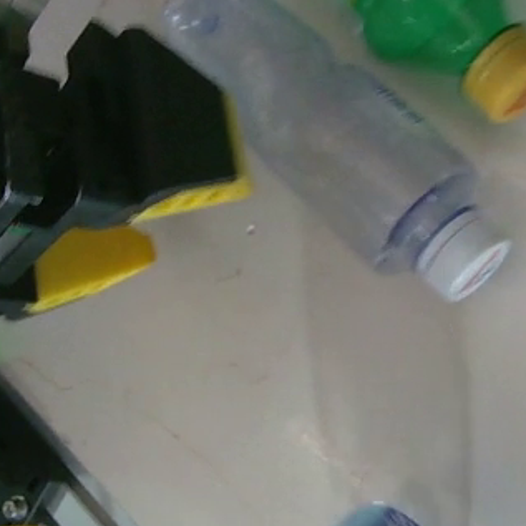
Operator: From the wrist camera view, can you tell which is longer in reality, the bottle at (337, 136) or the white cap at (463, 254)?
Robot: the bottle
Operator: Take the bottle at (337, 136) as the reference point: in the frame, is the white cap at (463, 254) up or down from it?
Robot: down
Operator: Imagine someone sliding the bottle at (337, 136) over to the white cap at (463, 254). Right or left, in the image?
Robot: right
